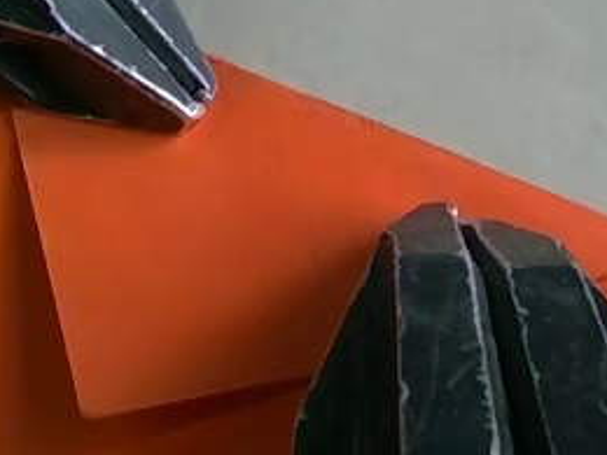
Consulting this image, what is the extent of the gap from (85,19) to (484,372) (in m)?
0.06

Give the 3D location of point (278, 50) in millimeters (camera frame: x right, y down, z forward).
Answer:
(-3, -24, 125)

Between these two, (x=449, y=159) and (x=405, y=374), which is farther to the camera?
(x=449, y=159)

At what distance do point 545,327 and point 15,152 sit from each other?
0.07m

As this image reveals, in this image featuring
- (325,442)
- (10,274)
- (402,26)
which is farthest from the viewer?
(402,26)

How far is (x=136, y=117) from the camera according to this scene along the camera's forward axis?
0.12 meters

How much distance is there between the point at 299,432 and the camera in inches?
2.75

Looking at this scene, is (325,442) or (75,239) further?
(75,239)

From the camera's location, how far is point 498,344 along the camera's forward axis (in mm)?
73

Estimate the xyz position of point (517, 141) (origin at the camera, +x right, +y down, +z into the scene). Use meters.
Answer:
(0.028, -0.011, 0.118)

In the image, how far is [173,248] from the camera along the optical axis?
106 millimetres

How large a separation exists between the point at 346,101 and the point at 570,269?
1.90 inches

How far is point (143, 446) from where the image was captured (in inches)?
3.74

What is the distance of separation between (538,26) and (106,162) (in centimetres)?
6.3

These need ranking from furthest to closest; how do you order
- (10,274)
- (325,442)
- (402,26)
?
1. (402,26)
2. (10,274)
3. (325,442)

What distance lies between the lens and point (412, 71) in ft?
0.40

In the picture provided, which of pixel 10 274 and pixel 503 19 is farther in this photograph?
pixel 503 19

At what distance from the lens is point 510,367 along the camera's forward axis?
7.0 centimetres

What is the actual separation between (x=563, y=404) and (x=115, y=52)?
0.07 meters

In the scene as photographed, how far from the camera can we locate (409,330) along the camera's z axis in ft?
0.23

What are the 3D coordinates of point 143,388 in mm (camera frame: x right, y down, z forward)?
(-16, 16, 98)

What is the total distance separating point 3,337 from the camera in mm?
102

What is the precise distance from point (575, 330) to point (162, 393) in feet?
0.15
